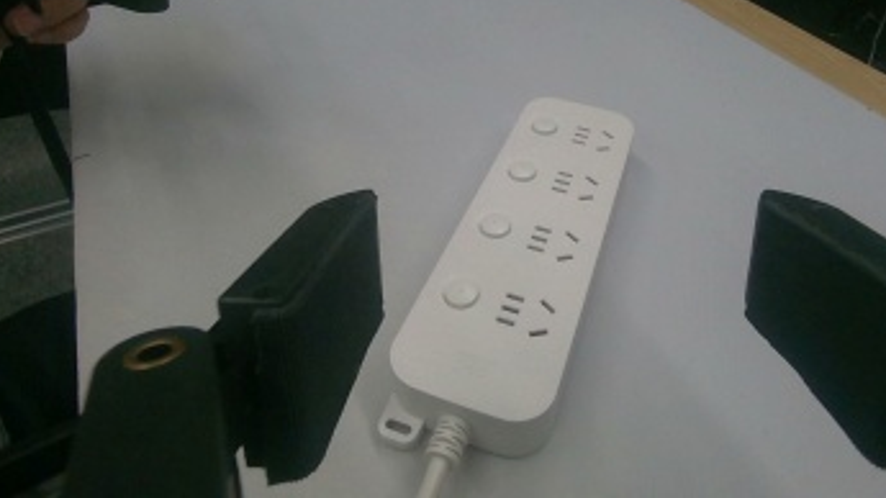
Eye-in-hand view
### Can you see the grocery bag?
No

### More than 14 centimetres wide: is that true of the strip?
No

